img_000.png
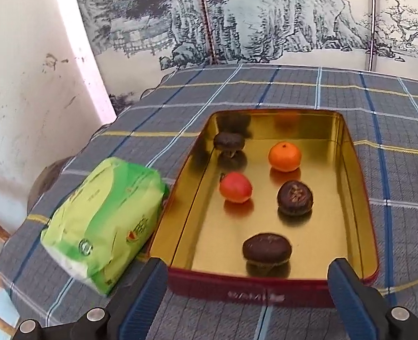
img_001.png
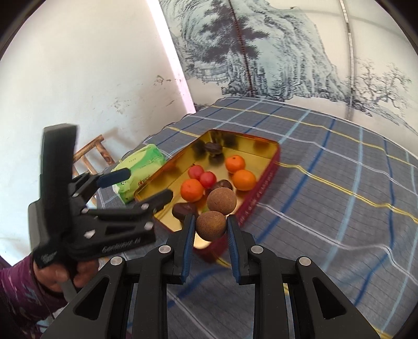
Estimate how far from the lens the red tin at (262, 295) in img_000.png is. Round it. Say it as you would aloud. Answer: Seventeen centimetres
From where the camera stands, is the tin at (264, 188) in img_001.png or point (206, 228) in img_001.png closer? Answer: Point (206, 228) in img_001.png
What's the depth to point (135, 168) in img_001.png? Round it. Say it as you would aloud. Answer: Thirty-two centimetres
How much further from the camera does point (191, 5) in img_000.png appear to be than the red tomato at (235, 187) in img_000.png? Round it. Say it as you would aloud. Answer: Forty-three centimetres
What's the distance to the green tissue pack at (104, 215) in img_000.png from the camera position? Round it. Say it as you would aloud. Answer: Twenty-three centimetres
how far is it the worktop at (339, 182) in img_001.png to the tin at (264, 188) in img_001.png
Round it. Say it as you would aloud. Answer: Sixteen centimetres
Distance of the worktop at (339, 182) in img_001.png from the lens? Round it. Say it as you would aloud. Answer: Twenty-three centimetres
